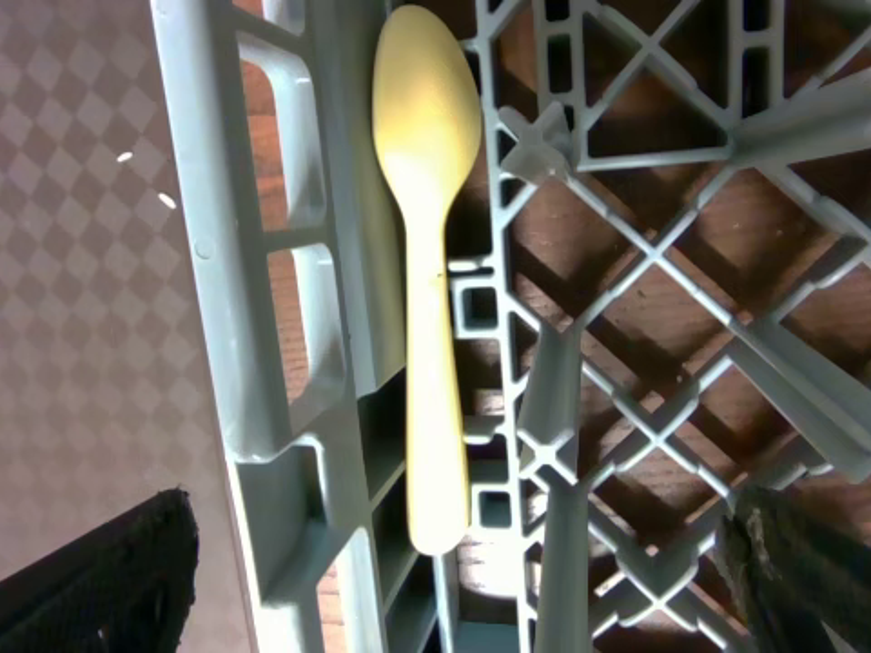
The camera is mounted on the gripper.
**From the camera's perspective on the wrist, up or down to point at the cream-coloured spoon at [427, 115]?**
Up.

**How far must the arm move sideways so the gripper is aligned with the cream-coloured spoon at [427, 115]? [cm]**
0.7 centimeters left.

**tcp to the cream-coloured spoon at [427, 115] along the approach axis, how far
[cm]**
8.7 centimeters.

